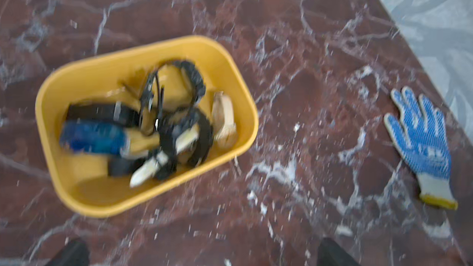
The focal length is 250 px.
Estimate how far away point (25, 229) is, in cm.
27.7
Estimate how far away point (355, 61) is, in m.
0.532
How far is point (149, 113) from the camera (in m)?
0.358
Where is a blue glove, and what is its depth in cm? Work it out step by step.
Location: (417, 134)
Opposite edges: (409, 88), (428, 203)
Size in the image = √((428 - 409)² + (203 - 88)²) = 117 px
Actual size ≈ 22.2 cm
Depth = focal length × actual size / size in the image = 250 × 22.2 / 117 = 47.4 cm
